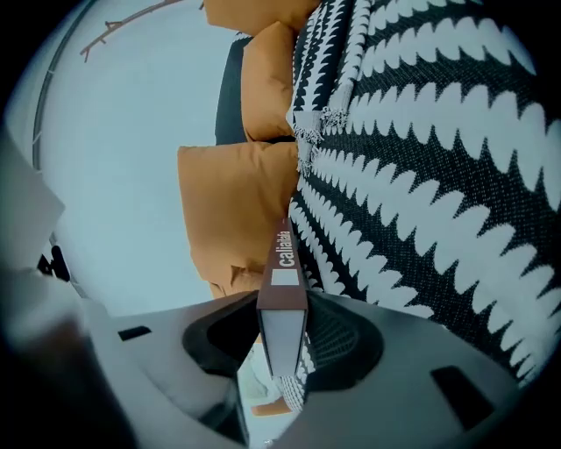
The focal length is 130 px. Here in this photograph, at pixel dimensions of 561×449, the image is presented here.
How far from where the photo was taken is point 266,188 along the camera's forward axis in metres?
0.298

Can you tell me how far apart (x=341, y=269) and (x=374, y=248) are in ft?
0.201

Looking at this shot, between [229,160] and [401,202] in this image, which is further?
[229,160]

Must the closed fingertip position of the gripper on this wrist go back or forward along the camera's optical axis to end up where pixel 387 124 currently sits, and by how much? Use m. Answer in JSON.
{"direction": "back", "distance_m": 0.034}

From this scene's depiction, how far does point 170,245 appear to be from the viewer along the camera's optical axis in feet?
1.876

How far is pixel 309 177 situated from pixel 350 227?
0.472ft

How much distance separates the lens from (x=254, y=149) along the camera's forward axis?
0.281 meters

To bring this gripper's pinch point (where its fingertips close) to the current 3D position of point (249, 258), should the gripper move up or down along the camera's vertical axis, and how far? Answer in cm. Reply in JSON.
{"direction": "down", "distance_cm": 4.2}

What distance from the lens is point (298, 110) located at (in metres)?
0.202

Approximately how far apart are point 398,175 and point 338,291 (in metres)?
0.145

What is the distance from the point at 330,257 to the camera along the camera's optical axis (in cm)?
17.9

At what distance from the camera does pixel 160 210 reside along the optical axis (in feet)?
1.619

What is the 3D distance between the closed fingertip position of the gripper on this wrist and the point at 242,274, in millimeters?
255

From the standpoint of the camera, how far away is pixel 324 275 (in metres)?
0.193

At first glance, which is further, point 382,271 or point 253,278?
point 253,278

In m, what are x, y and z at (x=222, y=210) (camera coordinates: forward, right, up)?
(0.321, -0.154, 0.037)

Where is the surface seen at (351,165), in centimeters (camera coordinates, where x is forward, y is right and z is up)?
(12.7, 7.4, 6.5)

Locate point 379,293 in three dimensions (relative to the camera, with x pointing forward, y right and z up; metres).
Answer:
(0.089, 0.082, -0.057)

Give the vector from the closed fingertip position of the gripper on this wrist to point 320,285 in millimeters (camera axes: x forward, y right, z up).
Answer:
(99, 70, -47)

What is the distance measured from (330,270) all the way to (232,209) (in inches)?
10.22

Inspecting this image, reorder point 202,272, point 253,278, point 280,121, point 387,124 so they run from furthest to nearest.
1. point 202,272
2. point 253,278
3. point 280,121
4. point 387,124

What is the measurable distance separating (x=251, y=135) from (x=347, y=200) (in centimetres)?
33.6

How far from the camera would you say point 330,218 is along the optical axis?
0.582 feet

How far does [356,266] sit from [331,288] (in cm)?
6.9

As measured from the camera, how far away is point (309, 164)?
9.09 inches

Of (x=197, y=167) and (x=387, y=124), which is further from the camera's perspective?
(x=197, y=167)

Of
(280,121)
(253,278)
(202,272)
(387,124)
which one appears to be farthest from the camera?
(202,272)
